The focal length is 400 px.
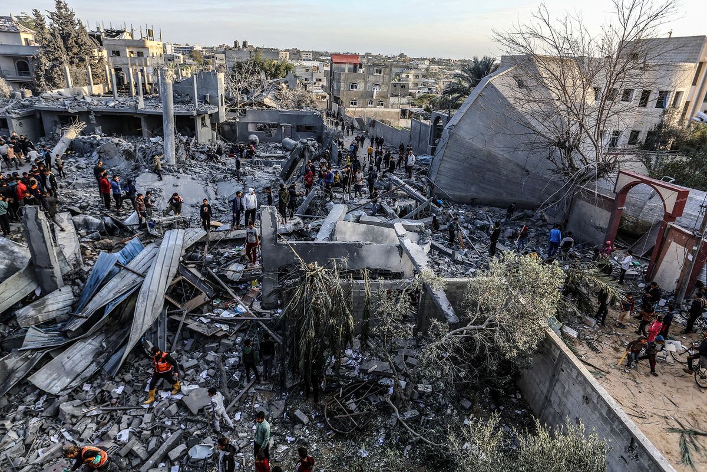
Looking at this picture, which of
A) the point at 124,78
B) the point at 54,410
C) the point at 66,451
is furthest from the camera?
the point at 124,78

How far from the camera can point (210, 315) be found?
332 inches

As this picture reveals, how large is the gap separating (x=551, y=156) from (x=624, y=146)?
702 centimetres

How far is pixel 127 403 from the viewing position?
21.9 feet

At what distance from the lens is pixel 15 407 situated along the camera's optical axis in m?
6.50

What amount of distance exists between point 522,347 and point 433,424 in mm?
1995

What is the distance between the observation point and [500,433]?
4445 mm

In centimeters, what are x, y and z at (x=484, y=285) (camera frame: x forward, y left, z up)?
(662, -218, -83)

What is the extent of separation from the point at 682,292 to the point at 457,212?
23.4 ft

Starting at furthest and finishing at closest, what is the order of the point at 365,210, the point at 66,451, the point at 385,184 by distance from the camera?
the point at 385,184 → the point at 365,210 → the point at 66,451

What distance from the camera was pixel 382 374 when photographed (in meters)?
7.70

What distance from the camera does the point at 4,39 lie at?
4300cm

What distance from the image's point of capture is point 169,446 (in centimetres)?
598

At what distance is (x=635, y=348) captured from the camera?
771 centimetres

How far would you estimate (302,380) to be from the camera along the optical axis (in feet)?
23.2

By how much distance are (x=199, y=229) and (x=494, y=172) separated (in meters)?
10.9

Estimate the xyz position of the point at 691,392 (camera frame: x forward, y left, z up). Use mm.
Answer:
(7430, -6358, -2927)

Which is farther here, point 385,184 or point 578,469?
point 385,184

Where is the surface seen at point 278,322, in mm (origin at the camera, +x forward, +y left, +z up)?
(7973, 1514, -1740)

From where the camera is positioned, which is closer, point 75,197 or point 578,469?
point 578,469

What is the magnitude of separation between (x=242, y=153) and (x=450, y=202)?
12.9 m

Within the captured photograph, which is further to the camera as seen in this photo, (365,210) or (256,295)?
(365,210)

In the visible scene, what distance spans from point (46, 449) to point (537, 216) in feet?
50.2
